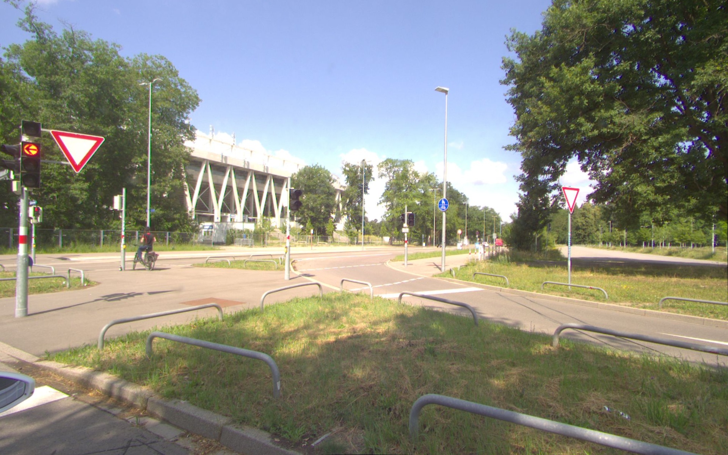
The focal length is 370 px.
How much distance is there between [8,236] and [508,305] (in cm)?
4252

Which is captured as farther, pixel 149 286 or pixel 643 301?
pixel 149 286

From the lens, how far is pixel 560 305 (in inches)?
367

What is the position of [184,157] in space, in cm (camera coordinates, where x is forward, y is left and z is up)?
(4508, 2181, 890)

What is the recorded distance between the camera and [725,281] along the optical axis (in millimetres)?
13691

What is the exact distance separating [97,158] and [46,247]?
3309 centimetres

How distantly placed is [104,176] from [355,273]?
40.0m

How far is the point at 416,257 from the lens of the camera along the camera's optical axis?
30960 mm

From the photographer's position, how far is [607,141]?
18.0m

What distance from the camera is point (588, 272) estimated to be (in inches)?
693

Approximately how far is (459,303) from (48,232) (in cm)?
4436

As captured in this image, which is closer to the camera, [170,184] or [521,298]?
[521,298]

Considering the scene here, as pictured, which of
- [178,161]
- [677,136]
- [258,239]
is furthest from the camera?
[258,239]

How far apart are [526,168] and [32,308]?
715 inches

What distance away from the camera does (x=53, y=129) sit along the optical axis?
23.3 feet

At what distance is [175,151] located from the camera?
152 ft

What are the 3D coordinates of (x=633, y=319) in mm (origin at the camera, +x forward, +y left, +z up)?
(7761, -5605, -1693)

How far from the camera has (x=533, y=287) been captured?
463 inches

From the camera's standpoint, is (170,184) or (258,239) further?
(258,239)

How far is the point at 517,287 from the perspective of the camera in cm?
1184

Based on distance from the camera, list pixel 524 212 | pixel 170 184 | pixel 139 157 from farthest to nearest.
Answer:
1. pixel 170 184
2. pixel 139 157
3. pixel 524 212

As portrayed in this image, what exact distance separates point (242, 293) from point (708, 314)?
34.8ft

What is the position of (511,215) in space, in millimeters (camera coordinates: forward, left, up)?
(36358, -14329, 1788)
